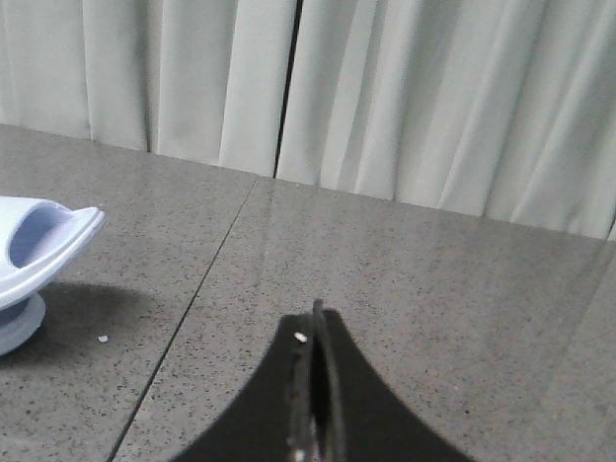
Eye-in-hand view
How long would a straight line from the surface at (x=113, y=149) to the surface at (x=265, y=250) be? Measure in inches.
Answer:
about 13.9 inches
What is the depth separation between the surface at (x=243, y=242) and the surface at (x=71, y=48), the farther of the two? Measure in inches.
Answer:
about 5.0 inches
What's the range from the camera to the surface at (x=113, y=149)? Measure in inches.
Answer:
about 29.4 inches
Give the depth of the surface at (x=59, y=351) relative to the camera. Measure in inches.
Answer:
about 14.4 inches
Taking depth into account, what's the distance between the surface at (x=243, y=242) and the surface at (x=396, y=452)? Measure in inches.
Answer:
about 19.8 inches
